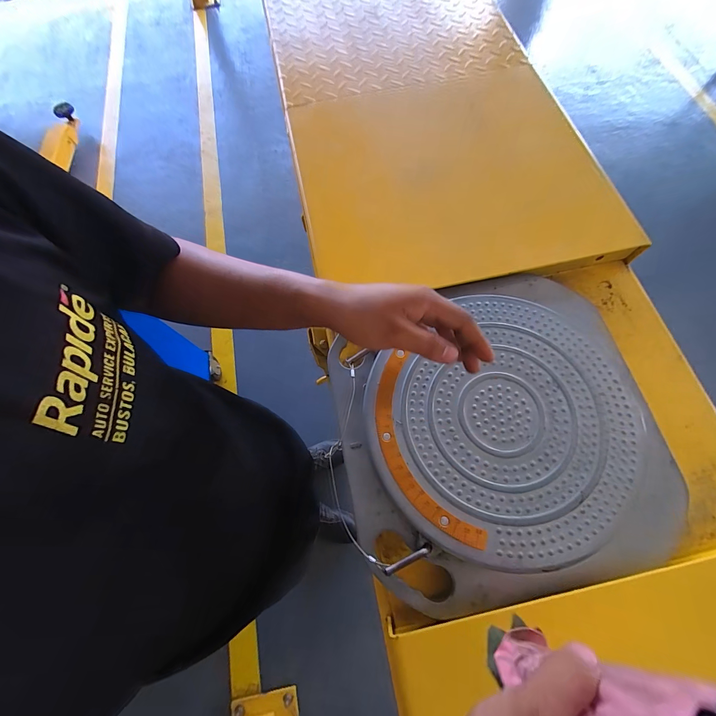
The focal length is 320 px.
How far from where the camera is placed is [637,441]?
1.247ft

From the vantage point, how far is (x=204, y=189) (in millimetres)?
2001

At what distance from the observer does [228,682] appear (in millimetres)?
1149

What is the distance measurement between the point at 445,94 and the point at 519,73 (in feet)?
0.433

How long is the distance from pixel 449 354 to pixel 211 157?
237.5cm

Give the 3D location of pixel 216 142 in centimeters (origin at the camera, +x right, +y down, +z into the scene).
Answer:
(-93.0, -141.7, 211.7)

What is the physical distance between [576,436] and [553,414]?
34mm

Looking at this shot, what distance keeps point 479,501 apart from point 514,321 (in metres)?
0.238

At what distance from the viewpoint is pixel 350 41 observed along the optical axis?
0.658m

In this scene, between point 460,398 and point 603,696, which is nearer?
point 603,696

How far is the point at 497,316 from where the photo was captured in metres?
0.443

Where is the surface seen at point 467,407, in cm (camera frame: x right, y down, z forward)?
(13.7, 6.2, 40.1)

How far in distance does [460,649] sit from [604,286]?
0.536 m

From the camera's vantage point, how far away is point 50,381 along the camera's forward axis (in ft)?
0.570

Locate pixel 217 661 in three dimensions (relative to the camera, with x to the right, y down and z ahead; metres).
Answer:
(-0.524, 1.130, 1.196)

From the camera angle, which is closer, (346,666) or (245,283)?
(245,283)

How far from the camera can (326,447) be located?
1.351 m

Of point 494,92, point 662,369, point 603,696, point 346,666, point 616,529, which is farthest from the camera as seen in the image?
point 346,666

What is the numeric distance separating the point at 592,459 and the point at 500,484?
0.368 ft

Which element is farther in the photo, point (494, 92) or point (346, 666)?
point (346, 666)

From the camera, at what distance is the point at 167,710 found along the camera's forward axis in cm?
107.2

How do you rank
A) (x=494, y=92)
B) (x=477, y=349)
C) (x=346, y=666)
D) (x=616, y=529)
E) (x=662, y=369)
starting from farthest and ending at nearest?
(x=346, y=666) > (x=494, y=92) > (x=662, y=369) > (x=616, y=529) > (x=477, y=349)

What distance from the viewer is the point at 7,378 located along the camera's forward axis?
0.157 m
